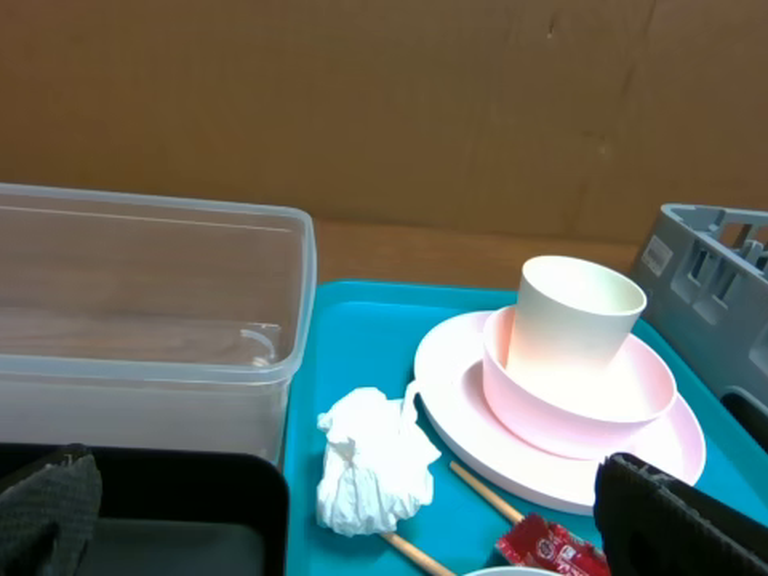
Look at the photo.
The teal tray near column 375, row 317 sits 347 mm from the gripper's fingertips.
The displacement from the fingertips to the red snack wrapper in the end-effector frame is 87 mm right, 137 mm down and 91 mm forward.
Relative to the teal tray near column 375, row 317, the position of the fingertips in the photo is lower.
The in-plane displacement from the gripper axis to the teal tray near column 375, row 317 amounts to 21 mm right and 143 mm down.
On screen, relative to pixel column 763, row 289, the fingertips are lower.
